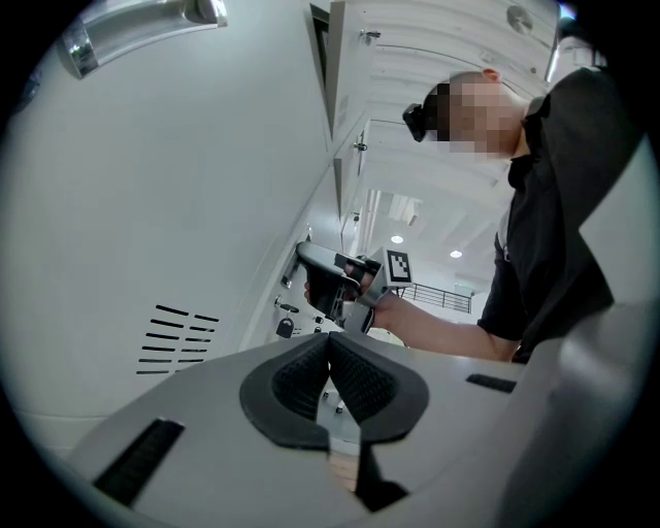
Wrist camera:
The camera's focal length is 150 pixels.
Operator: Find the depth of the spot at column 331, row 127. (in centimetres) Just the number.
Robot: 24.2
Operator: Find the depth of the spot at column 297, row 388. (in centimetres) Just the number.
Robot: 7.3
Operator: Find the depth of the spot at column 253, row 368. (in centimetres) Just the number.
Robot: 6.2
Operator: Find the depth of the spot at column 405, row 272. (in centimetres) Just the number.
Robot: 23.9
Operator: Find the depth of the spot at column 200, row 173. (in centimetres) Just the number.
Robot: 7.8
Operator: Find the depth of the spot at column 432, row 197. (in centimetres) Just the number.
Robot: 156.0
